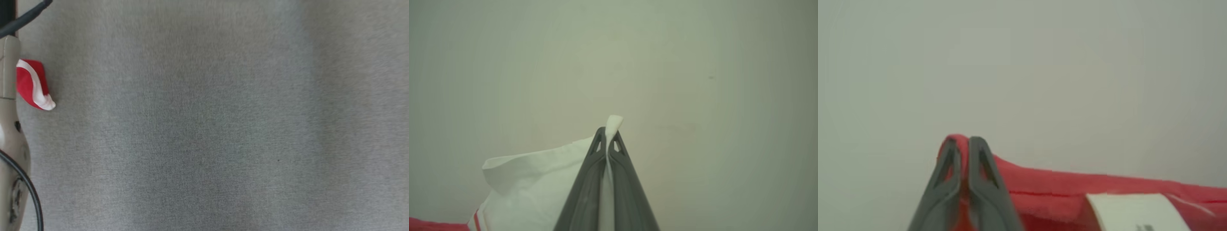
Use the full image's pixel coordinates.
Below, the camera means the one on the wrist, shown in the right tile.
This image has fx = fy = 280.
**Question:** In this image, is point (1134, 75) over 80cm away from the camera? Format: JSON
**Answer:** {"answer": false}

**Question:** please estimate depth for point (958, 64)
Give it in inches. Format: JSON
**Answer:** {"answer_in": 10.8}

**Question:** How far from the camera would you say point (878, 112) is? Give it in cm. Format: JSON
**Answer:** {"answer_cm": 23.2}

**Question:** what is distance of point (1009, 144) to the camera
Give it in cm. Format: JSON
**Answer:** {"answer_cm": 29.3}

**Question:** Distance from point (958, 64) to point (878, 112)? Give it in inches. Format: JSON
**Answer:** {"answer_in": 3.6}

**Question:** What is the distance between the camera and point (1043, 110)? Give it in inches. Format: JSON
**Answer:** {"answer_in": 14.2}

